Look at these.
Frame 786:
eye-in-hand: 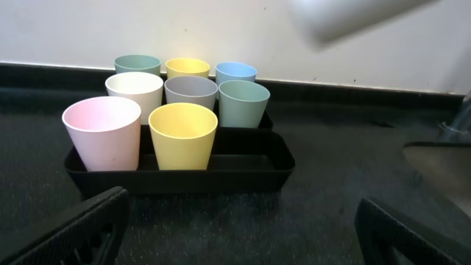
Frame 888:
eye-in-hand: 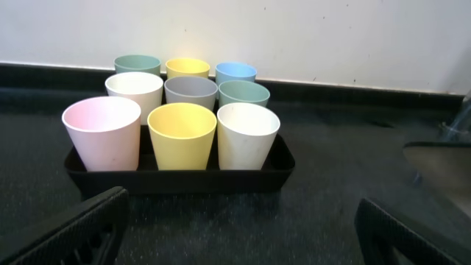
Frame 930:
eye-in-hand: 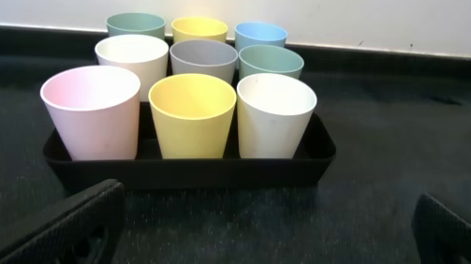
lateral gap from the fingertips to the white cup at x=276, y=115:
right: 0.9 centimetres
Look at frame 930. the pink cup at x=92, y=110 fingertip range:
17.9 centimetres
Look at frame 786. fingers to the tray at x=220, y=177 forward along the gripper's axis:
14.9 centimetres
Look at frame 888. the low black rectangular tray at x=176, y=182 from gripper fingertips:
18.3 centimetres
